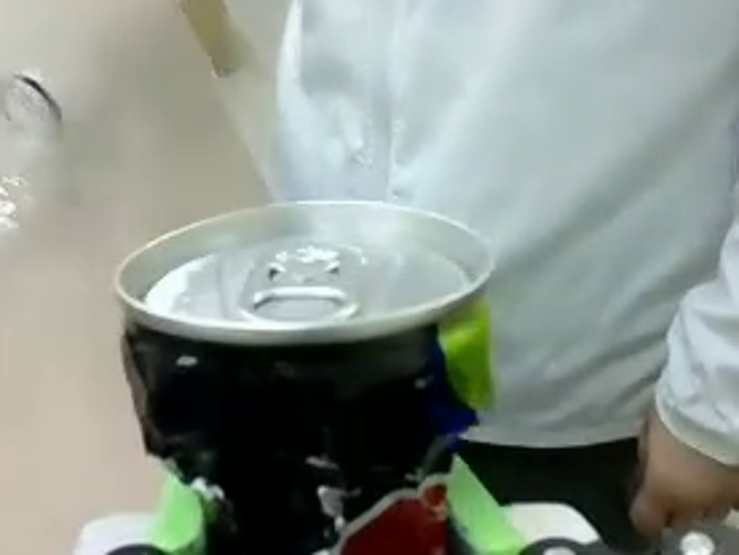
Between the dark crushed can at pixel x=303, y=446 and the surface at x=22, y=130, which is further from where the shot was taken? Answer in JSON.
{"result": "surface at x=22, y=130"}
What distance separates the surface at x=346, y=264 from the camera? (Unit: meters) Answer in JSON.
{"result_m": 0.123}
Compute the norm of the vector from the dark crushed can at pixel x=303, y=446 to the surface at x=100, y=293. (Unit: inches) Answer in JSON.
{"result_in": 13.4}
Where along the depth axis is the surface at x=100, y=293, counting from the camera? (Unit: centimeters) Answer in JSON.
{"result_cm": 43.0}
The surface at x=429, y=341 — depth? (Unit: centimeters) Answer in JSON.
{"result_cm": 10.8}
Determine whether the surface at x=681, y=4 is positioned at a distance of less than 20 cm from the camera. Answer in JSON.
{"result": false}
